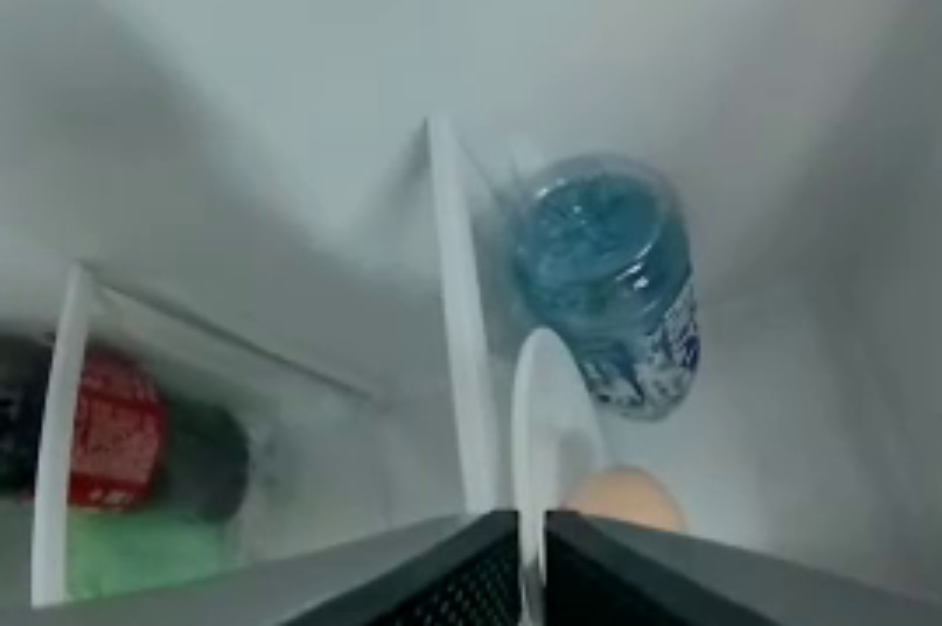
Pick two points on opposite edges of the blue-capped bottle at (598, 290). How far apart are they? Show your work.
Real size ≈ 6.7 cm
Edges: (518, 304), (691, 275)
Apparent size = √((691 − 518)² + (304 − 275)²) = 175 px
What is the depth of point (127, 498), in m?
0.278
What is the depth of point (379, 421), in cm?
44.2
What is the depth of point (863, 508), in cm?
31.9
